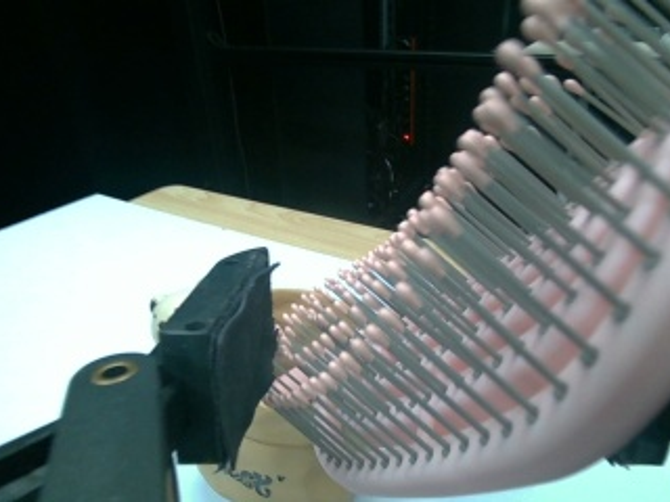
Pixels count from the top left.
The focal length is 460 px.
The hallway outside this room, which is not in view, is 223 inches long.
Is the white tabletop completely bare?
No, it isn't
depth from camera for the point at 308,457
Give it in cm. Round it. Digits only.
16
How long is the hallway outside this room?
The hallway is 223 inches long.
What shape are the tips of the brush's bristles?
Small rounded balls
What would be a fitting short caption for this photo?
Pink hairbrush beside a robot gripper
Report the depth value at the cup seen at 266,461. Give it in cm. Round it. Digits only.
17
